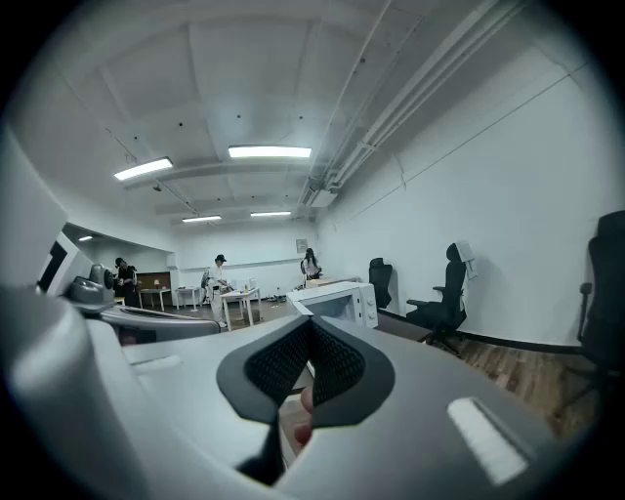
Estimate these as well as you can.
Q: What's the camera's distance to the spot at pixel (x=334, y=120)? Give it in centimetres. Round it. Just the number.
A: 213
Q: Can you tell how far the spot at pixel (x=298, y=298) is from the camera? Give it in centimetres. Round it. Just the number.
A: 70
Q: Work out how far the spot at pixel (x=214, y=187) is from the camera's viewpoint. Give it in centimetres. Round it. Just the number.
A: 339
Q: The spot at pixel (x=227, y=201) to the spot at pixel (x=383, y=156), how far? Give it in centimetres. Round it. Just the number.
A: 437
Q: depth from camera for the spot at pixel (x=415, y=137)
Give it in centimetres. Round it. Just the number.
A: 155
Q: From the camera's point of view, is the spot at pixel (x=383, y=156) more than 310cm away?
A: no
